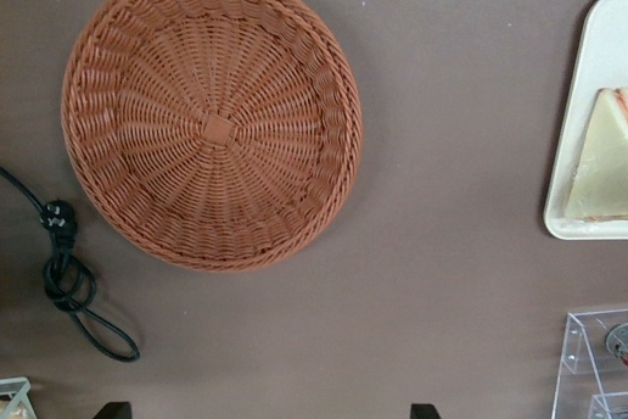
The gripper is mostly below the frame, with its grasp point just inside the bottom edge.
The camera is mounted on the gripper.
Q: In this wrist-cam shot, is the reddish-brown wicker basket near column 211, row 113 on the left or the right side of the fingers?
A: Left.
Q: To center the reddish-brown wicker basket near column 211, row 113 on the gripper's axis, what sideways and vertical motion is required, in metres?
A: 0.089 metres left and 0.147 metres up.
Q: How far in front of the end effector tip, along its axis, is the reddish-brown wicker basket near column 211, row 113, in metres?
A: 0.358 metres.
